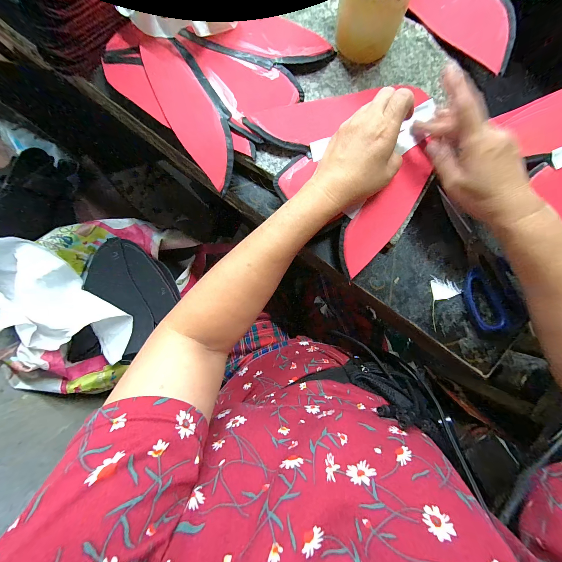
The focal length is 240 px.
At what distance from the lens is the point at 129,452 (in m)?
0.148

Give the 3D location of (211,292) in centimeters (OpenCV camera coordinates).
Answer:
(-7.0, 1.2, 23.7)

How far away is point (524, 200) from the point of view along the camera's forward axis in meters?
0.220

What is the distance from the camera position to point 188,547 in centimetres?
13.5

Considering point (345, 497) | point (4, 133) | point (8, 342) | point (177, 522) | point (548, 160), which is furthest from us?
point (4, 133)

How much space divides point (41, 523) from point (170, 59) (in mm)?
433

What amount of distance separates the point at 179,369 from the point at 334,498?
15.5 centimetres

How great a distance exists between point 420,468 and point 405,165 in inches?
12.24

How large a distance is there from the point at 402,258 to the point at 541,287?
12.7 centimetres

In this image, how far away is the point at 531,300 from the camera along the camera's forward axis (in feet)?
0.790

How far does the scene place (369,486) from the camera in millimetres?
188

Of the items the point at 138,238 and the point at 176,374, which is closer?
the point at 176,374

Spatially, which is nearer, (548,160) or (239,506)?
(239,506)

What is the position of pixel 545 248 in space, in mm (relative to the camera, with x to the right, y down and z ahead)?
(242, -30, 218)

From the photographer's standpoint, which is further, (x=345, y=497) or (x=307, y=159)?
(x=307, y=159)

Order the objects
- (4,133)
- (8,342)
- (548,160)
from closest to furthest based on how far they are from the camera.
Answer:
1. (548,160)
2. (8,342)
3. (4,133)

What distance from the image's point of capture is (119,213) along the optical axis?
1.915ft

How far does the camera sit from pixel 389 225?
11.35 inches

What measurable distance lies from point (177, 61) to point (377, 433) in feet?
1.567

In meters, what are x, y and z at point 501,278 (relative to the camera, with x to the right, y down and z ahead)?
(0.268, -0.003, 0.289)

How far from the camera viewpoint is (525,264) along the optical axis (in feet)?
0.762

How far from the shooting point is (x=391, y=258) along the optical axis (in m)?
0.305

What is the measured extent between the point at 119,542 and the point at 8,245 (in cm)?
50.6
